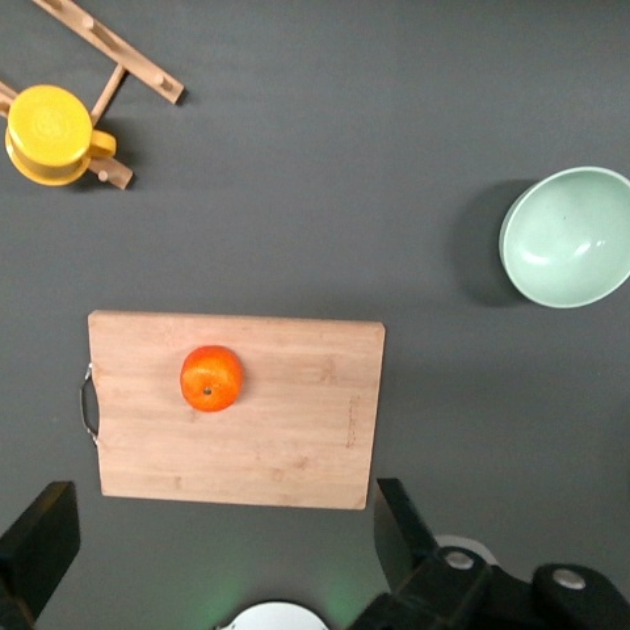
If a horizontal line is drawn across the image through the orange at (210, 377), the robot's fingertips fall below it.
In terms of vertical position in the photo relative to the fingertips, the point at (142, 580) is further down.
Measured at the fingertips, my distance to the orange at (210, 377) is 14.3 inches.
